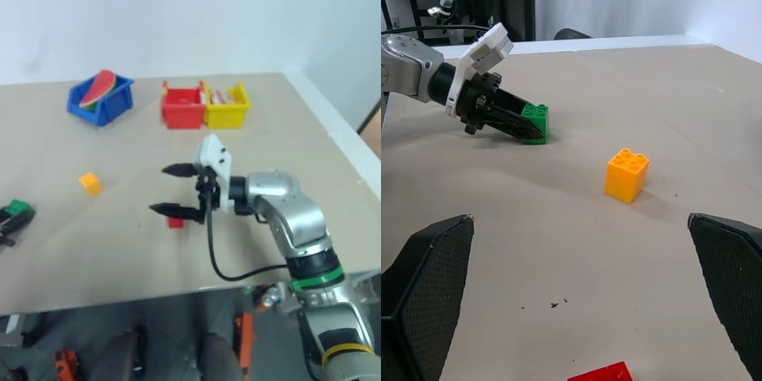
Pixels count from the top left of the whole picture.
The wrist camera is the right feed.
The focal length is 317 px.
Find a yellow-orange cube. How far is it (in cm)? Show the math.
Position in the image: (628, 174)
Opposite edges: (616, 198), (633, 152)
Apparent size = √((633 − 616)² + (198 − 152)²) = 49 px
True size ≈ 4.9 cm
Depth = focal length × true size / apparent size = 317 × 4.9 / 49 = 31.7 cm
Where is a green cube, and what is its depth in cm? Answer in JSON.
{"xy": [535, 117], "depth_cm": 38.7}
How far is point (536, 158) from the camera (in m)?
0.38
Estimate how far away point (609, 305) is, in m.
0.23
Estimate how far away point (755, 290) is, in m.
0.07
